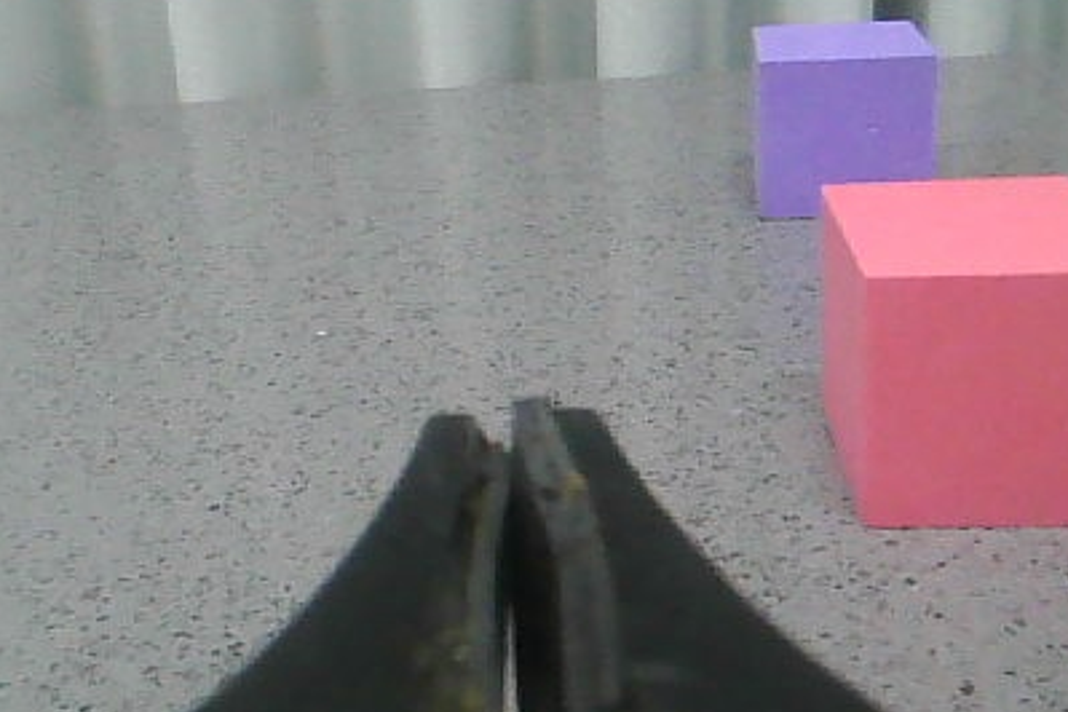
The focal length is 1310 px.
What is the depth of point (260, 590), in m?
0.287
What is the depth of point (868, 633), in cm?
25.9
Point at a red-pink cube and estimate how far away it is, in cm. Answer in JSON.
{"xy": [994, 306], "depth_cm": 27.3}
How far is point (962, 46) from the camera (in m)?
0.701
